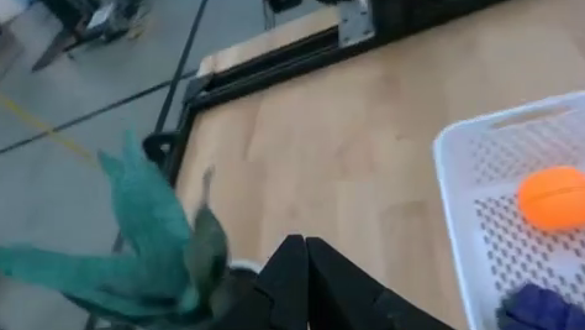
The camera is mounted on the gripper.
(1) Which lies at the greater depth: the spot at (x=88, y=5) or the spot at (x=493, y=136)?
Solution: spot at (x=88, y=5)
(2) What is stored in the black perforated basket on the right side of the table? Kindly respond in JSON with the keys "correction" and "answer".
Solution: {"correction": "The perforated basket on the right is white, not black.", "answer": "It contains a round orange item and a dark purple or navy item."}
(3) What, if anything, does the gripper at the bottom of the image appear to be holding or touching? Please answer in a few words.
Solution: Apparently a green, leaf-like object.
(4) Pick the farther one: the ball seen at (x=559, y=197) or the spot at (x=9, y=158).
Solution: spot at (x=9, y=158)
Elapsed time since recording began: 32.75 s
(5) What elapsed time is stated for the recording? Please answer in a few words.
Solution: 32.75 seconds.
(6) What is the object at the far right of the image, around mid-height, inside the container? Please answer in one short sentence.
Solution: It is an orange ball.
